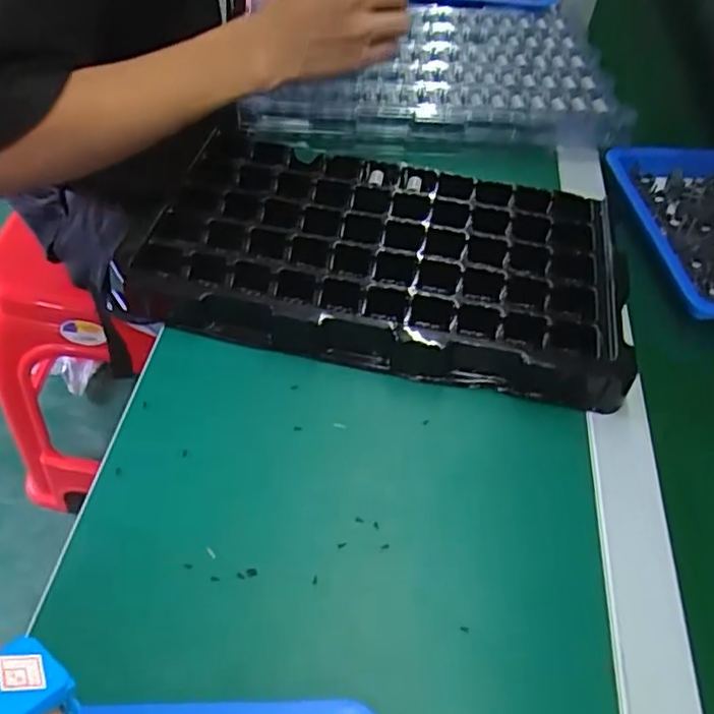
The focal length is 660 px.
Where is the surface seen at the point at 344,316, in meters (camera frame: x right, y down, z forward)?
(-0.009, -0.027, 0.444)

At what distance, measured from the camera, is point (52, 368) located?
1.227 meters

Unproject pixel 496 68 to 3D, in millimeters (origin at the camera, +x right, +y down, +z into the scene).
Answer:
(140, -288, 659)

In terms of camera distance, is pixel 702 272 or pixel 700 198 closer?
pixel 702 272

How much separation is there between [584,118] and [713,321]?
236mm

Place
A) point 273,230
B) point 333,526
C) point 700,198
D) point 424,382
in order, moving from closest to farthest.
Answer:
1. point 333,526
2. point 424,382
3. point 273,230
4. point 700,198

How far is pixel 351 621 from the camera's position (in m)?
0.347

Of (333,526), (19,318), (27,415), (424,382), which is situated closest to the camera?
(333,526)

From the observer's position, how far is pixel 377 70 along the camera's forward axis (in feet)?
2.014

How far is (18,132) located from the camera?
0.423 m

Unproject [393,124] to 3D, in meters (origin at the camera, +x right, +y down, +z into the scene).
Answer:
(0.034, -0.216, 0.612)

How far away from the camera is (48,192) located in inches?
26.39

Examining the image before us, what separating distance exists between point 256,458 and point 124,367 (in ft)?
1.458

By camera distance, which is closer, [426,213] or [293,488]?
[293,488]

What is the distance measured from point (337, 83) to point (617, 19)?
43.7cm

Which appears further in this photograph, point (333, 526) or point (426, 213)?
point (426, 213)

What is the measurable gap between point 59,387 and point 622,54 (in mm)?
1095

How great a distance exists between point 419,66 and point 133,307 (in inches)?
15.61

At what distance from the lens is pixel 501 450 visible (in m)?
0.414

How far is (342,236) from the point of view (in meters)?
0.504

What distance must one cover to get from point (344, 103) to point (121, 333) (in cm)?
36.4

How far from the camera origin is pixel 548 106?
622 mm

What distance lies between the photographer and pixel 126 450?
0.399 metres
